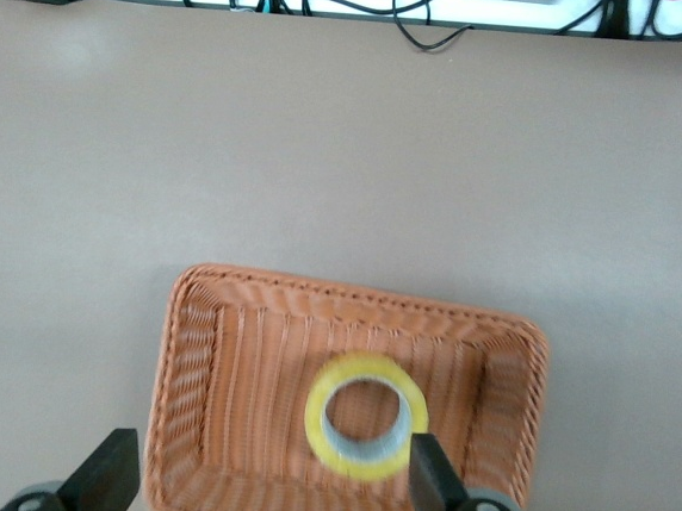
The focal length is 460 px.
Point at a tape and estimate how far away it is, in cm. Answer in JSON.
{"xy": [365, 460], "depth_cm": 42.8}
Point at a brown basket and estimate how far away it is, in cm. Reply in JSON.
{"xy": [248, 335], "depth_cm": 47.6}
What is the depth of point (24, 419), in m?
0.49
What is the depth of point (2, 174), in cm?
48.8
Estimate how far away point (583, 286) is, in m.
0.47
